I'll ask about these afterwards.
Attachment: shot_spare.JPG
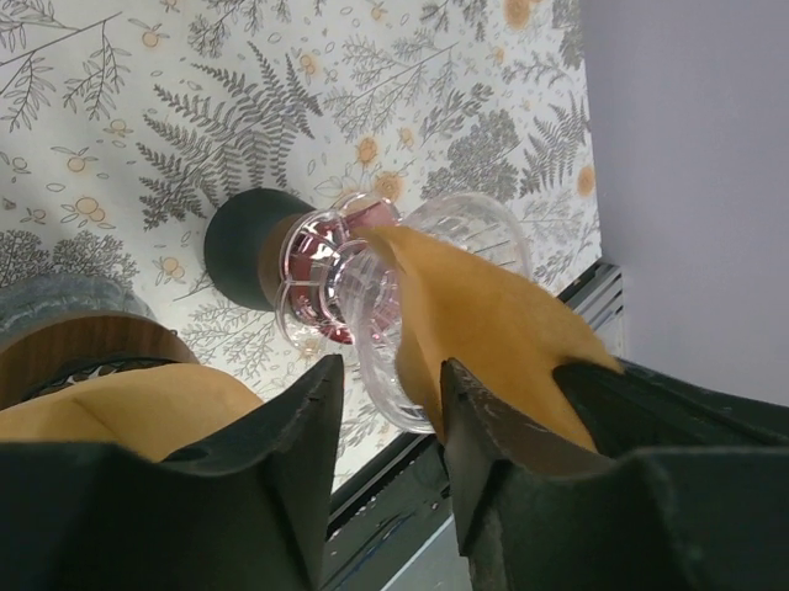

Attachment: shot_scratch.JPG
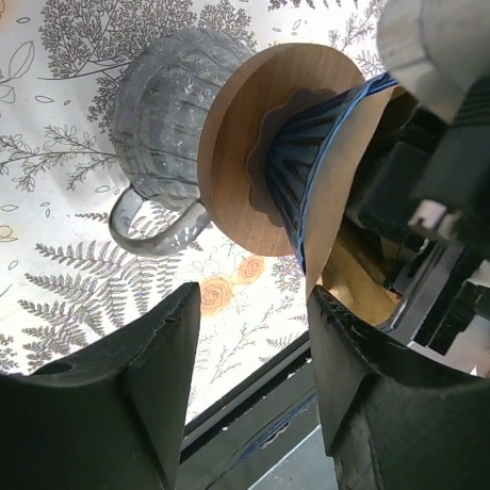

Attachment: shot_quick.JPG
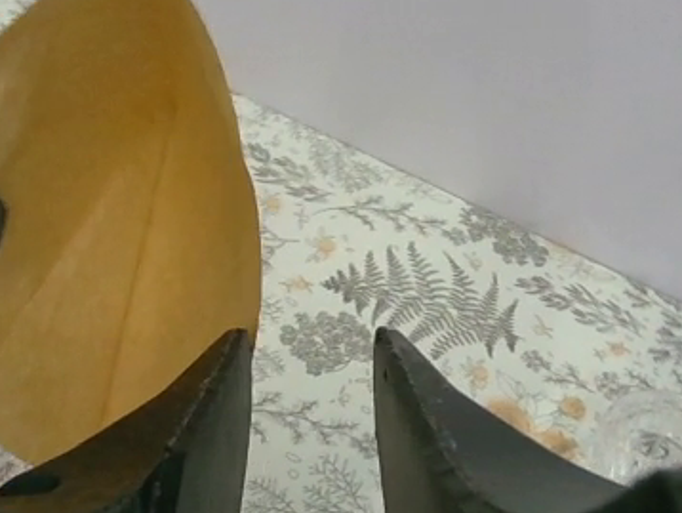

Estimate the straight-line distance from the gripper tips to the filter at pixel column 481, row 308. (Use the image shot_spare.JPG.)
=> ~33mm
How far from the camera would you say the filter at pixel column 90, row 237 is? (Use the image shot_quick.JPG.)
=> ~152mm
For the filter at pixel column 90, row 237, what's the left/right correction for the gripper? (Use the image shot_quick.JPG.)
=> Left 44mm
